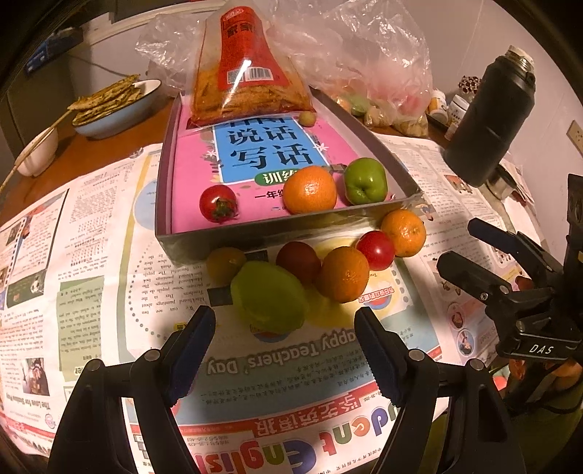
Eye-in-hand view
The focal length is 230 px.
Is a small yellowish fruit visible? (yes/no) Yes.
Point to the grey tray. (233,239)
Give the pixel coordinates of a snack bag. (248,73)
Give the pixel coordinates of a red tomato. (376,251)
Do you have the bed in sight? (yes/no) No.
